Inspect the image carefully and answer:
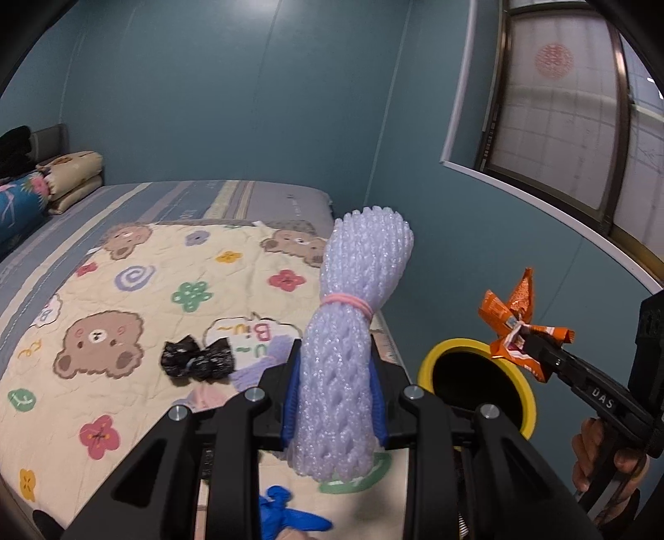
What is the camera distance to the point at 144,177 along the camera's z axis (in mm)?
1379

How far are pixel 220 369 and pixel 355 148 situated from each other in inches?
63.57

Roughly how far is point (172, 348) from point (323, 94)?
164.4 centimetres

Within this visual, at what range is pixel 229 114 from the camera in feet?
4.239

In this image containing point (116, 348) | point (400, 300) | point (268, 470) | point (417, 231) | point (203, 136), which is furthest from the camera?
point (203, 136)

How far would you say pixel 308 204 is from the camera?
1.274m

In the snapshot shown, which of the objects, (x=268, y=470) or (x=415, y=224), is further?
(x=415, y=224)

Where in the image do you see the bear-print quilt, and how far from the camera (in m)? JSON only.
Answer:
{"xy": [125, 291], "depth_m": 0.459}

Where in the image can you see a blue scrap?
(286, 515)

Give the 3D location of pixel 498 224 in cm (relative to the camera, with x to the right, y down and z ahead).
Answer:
(49.0, -17.0, 61.9)

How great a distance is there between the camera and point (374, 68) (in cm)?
122.4

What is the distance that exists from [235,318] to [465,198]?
80.0 centimetres

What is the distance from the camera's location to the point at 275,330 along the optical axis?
47.1cm

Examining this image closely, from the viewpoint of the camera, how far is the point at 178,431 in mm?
55

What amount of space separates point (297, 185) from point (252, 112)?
599 millimetres

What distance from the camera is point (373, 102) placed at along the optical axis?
54.08 inches

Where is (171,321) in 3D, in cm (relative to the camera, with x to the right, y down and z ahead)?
(-31.9, 7.9, 43.3)

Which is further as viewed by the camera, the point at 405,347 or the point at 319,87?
the point at 319,87

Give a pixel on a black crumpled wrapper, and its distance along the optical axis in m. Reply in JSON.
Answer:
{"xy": [197, 359], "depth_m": 0.353}

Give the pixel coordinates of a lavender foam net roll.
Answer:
(353, 332)

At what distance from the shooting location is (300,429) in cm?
7.7
